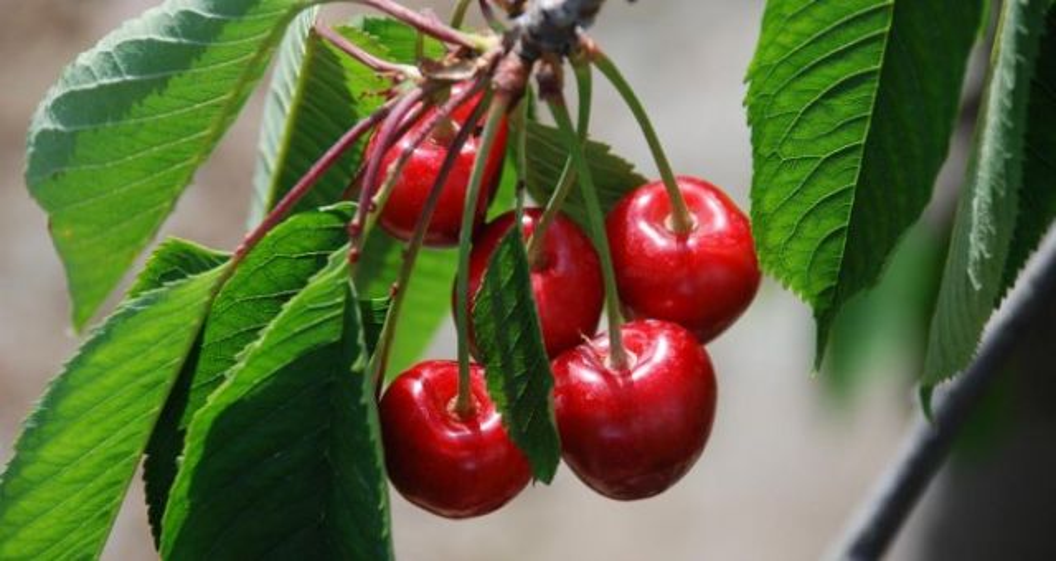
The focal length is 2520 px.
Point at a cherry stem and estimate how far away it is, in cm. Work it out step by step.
Pixel: (466, 235)
Edge pixels: (456, 410), (489, 96)
Size in the image = √((489 − 456)² + (410 − 96)²) = 316 px
Real size ≈ 4.3 cm
Depth = focal length × real size ÷ size in the image = 2520 × 4.3 ÷ 316 = 34.3 cm
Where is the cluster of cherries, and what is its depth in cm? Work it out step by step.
Pixel: (589, 388)
Edge pixels: (388, 471), (744, 216)
Size in the image = √((744 − 388)² + (471 − 216)²) = 438 px
Real size ≈ 6.2 cm
Depth = focal length × real size ÷ size in the image = 2520 × 6.2 ÷ 438 = 35.7 cm
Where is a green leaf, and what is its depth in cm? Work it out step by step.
Pixel: (240, 330)
Edge pixels: (150, 522), (342, 205)
Size in the image = √((342 − 150)² + (522 − 205)²) = 371 px
Real size ≈ 5.2 cm
Depth = focal length × real size ÷ size in the image = 2520 × 5.2 ÷ 371 = 35.3 cm
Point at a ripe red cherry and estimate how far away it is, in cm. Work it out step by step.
Pixel: (636, 410)
Edge pixels: (593, 487), (680, 327)
Size in the image = √((680 − 593)² + (487 − 327)²) = 182 px
Real size ≈ 2.6 cm
Depth = focal length × real size ÷ size in the image = 2520 × 2.6 ÷ 182 = 36.0 cm
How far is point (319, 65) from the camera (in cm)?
39.9
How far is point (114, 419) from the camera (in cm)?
35.3
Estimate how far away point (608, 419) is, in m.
0.353
